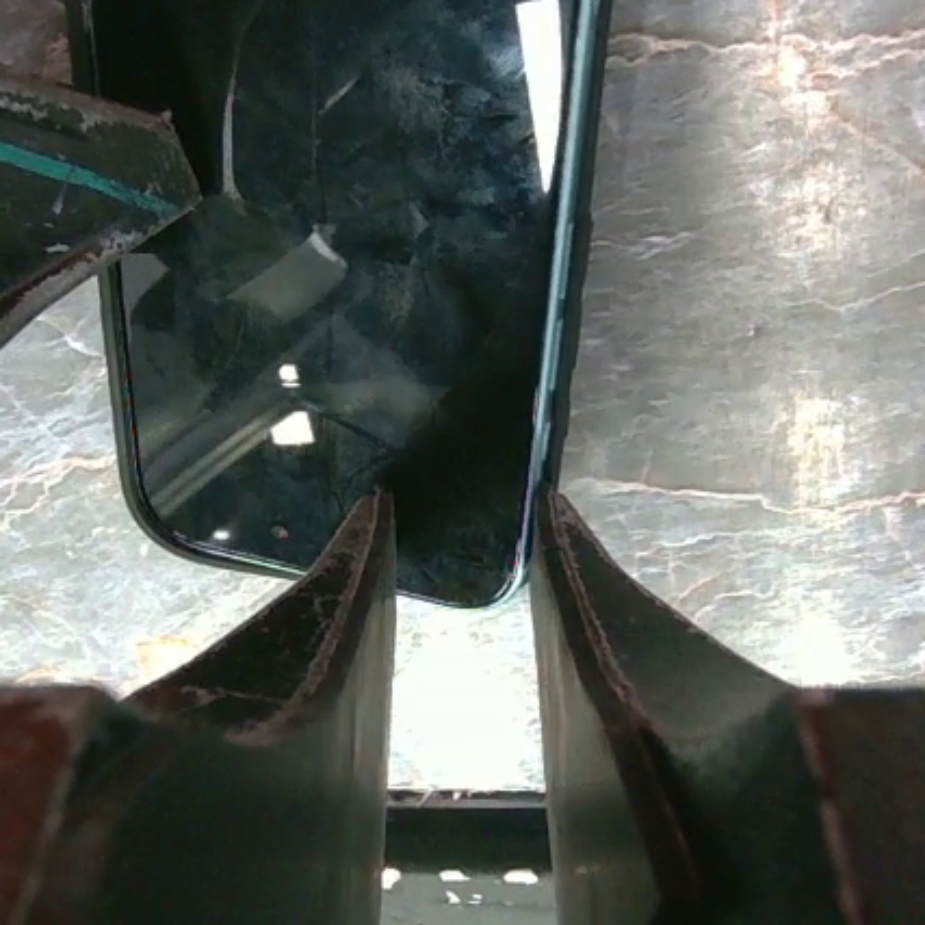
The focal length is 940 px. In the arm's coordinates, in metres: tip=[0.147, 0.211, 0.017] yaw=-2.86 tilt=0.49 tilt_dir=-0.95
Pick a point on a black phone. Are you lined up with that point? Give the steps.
Black phone: pixel (352, 27)
Spot straight below the gripper: (466, 517)
Gap right in the image ≈ -0.014 m
Gap up in the image ≈ 0.073 m
Image right, in the arm's axes = (cos(yaw), sin(yaw)) = (cos(-2.86), sin(-2.86)) = (-0.961, -0.278)
Image up, in the arm's axes = (-sin(yaw), cos(yaw)) = (0.278, -0.961)
Move = gap right · image right + gap up · image up = -0.014 · (-0.961, -0.278) + 0.073 · (0.278, -0.961) = (0.034, -0.066) m
Target = tip + move = (0.147, 0.211) + (0.034, -0.066) = (0.181, 0.145) m
Length of the move = √(0.034² + (-0.066)²) = 0.074 m
Lined up (within 0.02 m)? 0.074 ≥ 0.02, so no
